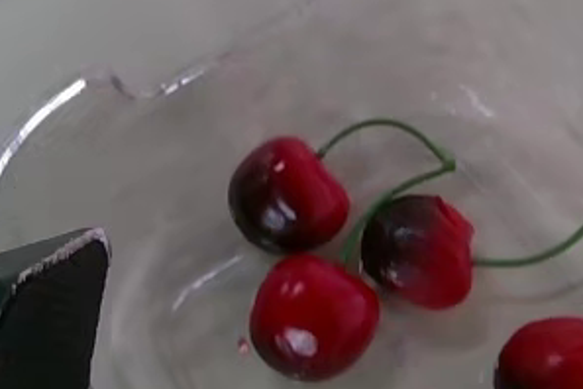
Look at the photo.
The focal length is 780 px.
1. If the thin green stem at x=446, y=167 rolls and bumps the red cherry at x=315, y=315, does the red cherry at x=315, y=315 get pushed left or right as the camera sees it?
Left.
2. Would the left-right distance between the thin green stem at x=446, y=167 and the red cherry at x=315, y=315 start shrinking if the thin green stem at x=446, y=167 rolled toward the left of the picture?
Yes.
